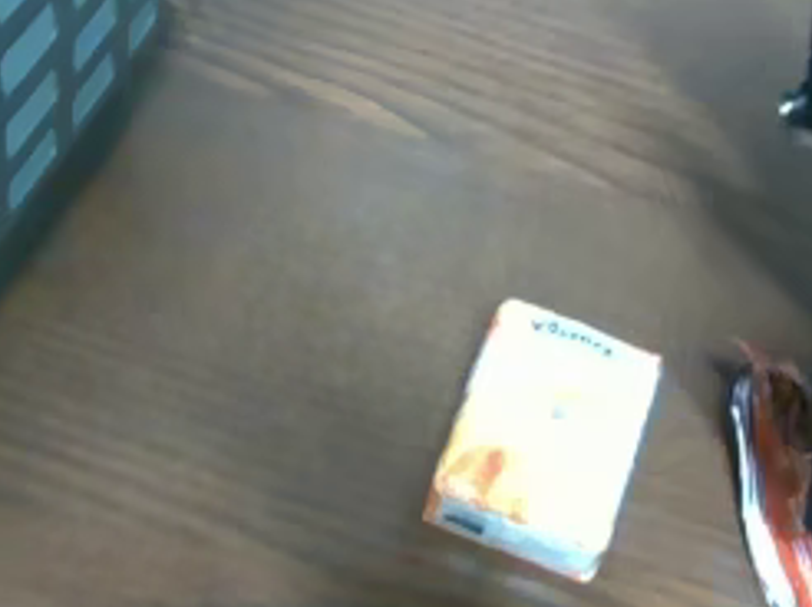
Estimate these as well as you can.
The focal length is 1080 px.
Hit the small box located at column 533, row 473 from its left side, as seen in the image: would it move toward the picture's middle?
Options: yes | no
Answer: no
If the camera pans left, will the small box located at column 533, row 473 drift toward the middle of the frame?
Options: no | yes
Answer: no
